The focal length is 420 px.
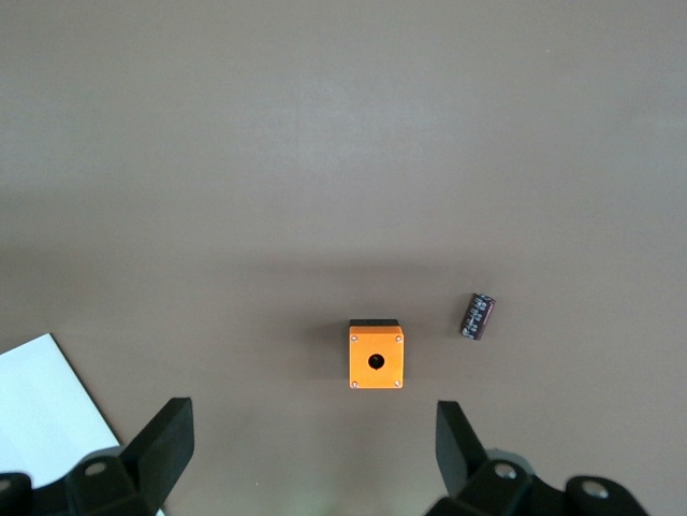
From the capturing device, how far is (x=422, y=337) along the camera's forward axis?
614 millimetres

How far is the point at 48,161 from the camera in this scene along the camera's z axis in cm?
57.2

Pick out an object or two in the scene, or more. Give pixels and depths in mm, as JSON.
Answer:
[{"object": "dark cylinder", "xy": [478, 316], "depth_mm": 587}]

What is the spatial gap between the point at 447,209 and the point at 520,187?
0.105 meters

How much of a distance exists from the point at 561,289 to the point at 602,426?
0.233 m

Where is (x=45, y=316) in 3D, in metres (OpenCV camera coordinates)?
(-0.447, 0.084, 0.611)

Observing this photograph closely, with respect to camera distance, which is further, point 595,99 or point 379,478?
point 379,478

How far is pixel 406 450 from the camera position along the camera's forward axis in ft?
2.121

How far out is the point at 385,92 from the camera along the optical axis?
55.4 centimetres

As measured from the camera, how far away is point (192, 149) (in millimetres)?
569

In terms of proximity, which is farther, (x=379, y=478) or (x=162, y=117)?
(x=379, y=478)

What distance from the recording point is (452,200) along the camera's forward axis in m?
0.579

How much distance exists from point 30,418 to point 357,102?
593mm

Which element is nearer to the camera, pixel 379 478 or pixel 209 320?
pixel 209 320

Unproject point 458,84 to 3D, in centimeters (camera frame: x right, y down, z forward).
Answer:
(15.0, -23.4, 55.1)

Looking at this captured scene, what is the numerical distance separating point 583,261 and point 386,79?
1.240ft

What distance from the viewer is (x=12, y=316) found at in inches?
24.06

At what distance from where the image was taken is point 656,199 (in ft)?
1.890
